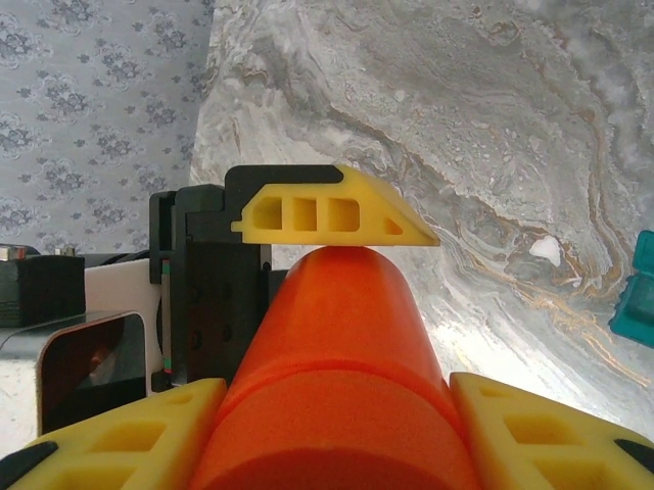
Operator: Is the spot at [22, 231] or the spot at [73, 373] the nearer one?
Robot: spot at [73, 373]
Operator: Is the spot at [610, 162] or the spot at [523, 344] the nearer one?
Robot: spot at [610, 162]
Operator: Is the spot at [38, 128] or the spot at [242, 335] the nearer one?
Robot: spot at [242, 335]
